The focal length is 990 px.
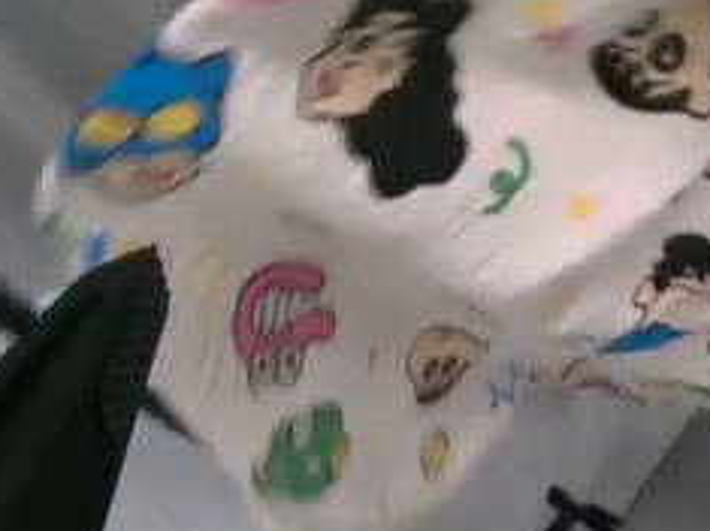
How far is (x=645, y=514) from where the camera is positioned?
84.4 centimetres

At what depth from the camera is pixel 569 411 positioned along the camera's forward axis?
3.855 ft

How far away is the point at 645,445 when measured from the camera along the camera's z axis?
3.644 ft

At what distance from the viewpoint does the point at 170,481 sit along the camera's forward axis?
135.6 centimetres
